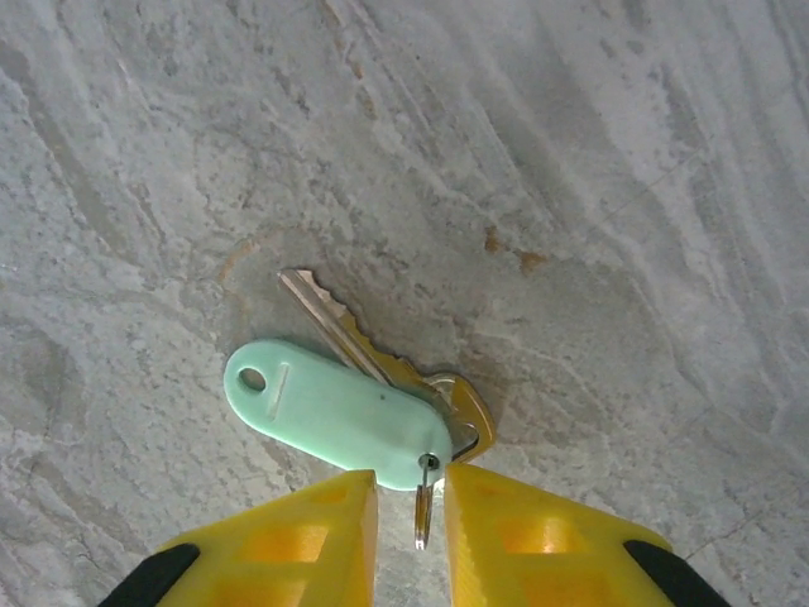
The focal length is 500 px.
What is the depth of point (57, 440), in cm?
11.5
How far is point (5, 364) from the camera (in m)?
0.109
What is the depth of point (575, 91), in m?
0.078
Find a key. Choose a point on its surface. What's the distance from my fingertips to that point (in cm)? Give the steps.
Where the fingertips would meet: at (411, 491), depth ≈ 9.3 cm
Key: at (464, 411), depth ≈ 9.9 cm
Forward = object depth - fingertip depth = 9.9 - 9.3 = 0.6 cm
Right of the fingertips ≈ 1.1 cm
Down from the fingertips ≈ -1.4 cm
Total distance = sqrt(forward^2 + right^2 + down^2) = sqrt(0.6^2 + 1.1^2 + (-1.4)^2) = 1.9 cm
